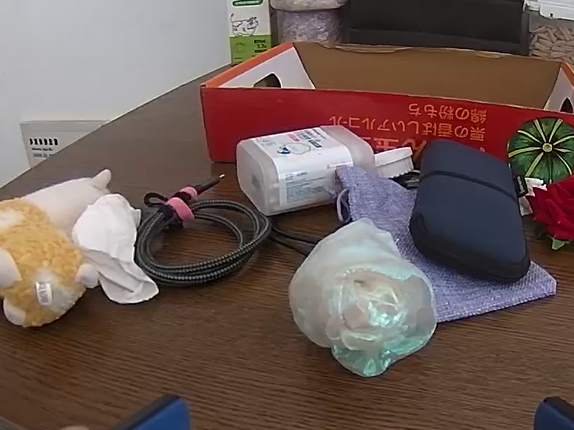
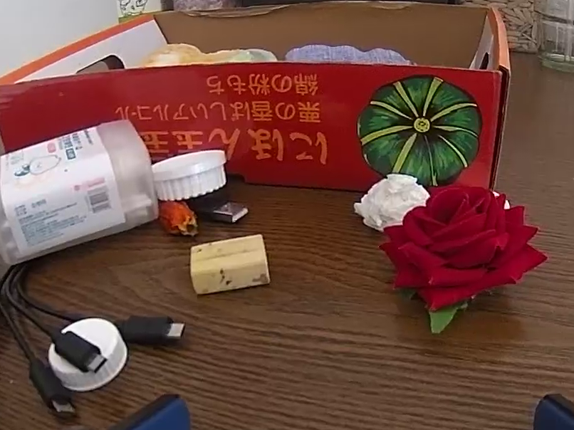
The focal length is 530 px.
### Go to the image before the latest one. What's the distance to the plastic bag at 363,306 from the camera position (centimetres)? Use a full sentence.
The camera's distance to the plastic bag at 363,306 comes out to 21.8 centimetres.

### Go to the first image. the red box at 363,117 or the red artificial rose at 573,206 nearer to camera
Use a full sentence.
For the red box at 363,117 versus the red artificial rose at 573,206, closer to the camera is the red artificial rose.

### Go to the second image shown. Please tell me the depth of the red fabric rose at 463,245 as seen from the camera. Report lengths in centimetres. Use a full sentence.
The camera's distance to the red fabric rose at 463,245 comes out to 18.8 centimetres.

